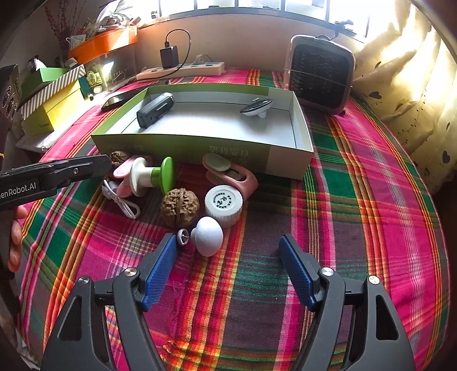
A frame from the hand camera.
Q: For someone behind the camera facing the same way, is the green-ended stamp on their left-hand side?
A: yes
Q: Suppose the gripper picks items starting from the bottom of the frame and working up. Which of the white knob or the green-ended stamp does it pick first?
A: the white knob
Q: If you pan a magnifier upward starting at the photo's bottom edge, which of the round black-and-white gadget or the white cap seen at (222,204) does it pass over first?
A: the white cap
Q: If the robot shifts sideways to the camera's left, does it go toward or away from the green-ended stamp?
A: toward
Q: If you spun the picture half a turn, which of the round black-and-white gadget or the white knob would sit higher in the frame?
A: the white knob
